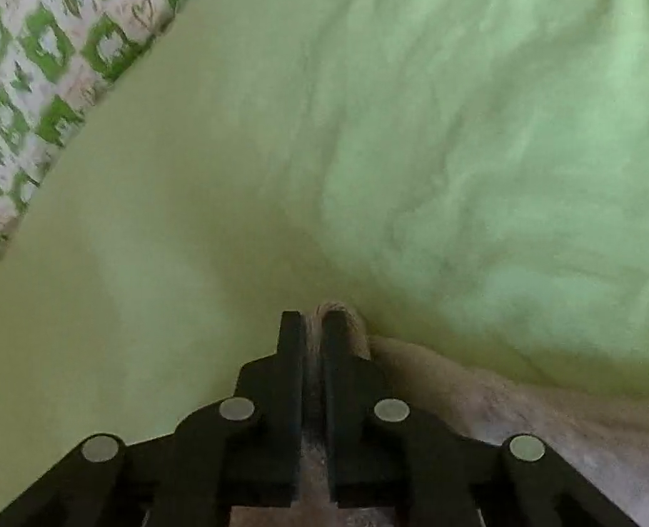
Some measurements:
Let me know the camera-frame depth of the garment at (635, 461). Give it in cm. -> ~6.9cm.
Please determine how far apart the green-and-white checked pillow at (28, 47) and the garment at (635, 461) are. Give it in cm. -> ~36.7cm.
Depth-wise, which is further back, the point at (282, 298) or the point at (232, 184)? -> The point at (232, 184).
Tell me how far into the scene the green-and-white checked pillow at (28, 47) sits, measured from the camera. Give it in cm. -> ~22.7cm.
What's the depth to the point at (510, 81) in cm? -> ~10.7cm.
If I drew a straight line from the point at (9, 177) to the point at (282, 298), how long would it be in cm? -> ~28.5cm.
